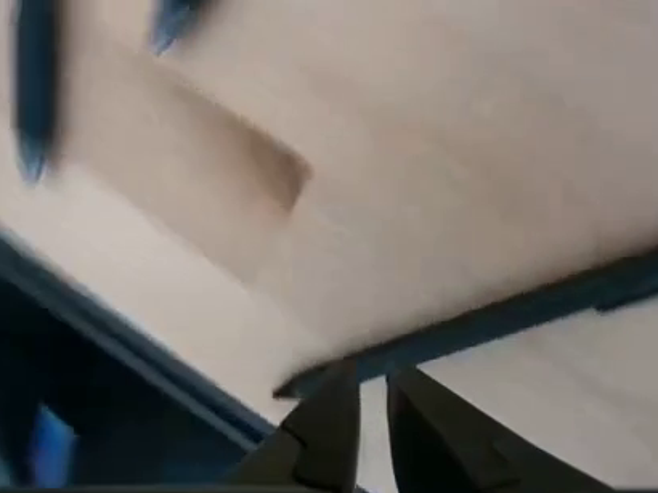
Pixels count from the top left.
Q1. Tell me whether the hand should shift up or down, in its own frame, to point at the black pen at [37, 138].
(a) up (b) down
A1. (a) up

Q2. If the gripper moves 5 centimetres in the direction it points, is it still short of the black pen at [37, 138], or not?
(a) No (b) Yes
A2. (b) Yes

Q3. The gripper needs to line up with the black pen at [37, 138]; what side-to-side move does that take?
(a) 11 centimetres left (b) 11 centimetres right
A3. (a) 11 centimetres left

